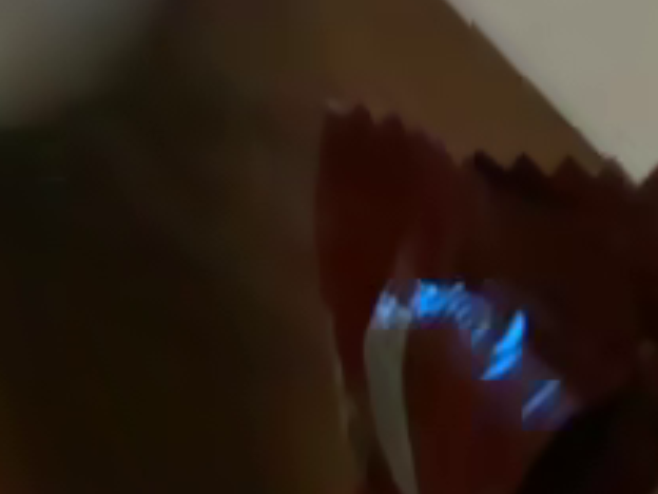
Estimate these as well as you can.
the point at (567, 394) further than 100mm from cam
A. Yes
B. No
Answer: B. No
Along the viewing direction, how far away is the point at (564, 14)?
A. 206mm
B. 1048mm
C. 354mm
D. 609mm
Answer: C. 354mm
What distance separates the point at (181, 14) from the camera?
A. 311mm
B. 157mm
Answer: A. 311mm
What's the distance from my viewpoint to the point at (286, 166)?
A. 332mm
B. 156mm
C. 710mm
Answer: A. 332mm
How far does the point at (656, 45) lie from the point of view of this shot?
A. 167mm
B. 351mm
Answer: B. 351mm
Does the gap between the lens and the point at (593, 80) exceed 200mm?
A. Yes
B. No
Answer: A. Yes
